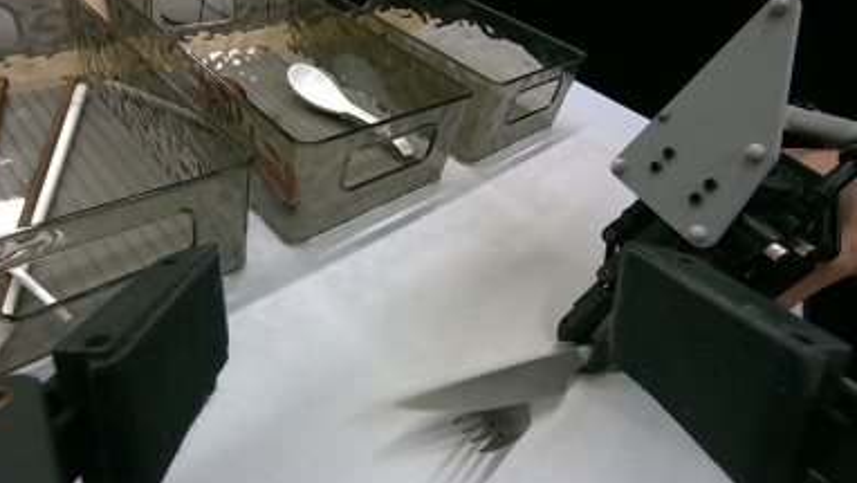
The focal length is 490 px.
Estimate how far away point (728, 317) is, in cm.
6.8
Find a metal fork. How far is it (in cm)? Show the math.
Pixel: (499, 425)
Edge pixels: (491, 409), (497, 448)
Span in pixels = √((497 − 491)² + (448 − 409)²) = 39 px
Actual span ≈ 1.9 cm
Distance from the camera = focal length × actual span / span in pixels = 490 × 1.9 / 39 = 23.9 cm
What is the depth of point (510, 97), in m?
0.388
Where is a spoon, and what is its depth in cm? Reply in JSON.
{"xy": [310, 81], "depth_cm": 42.8}
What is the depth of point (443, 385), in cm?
25.5
